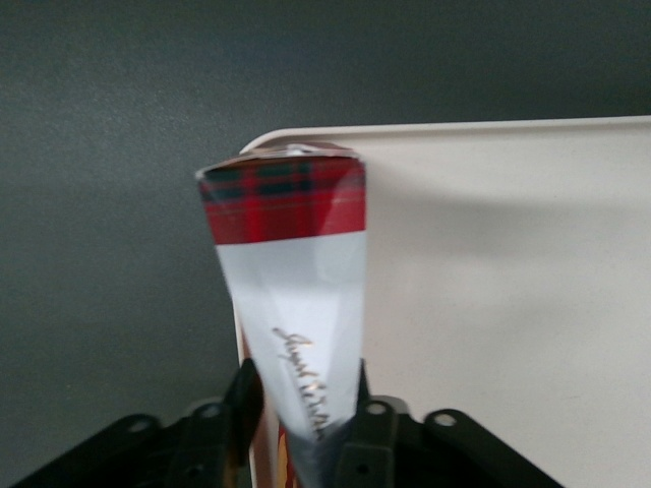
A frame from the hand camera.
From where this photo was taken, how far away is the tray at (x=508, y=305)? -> 22.1 centimeters
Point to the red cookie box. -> (x=295, y=305)
